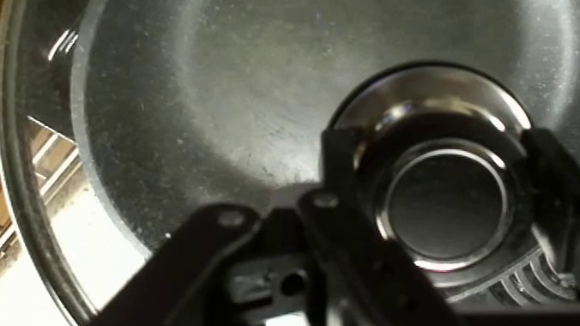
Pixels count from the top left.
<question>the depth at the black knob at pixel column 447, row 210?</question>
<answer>0.154 meters</answer>
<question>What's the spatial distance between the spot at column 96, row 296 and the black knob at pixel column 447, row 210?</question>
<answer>0.141 meters</answer>
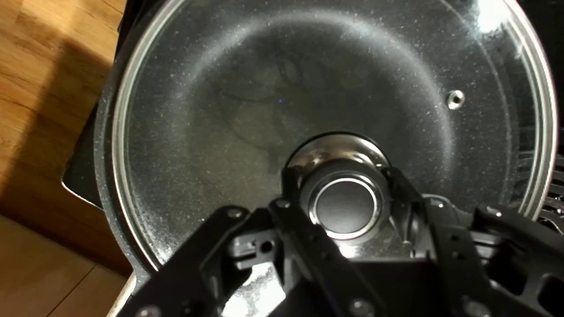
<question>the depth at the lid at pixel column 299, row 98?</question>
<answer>0.252 meters</answer>
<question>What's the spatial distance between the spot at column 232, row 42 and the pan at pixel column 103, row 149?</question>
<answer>0.114 meters</answer>
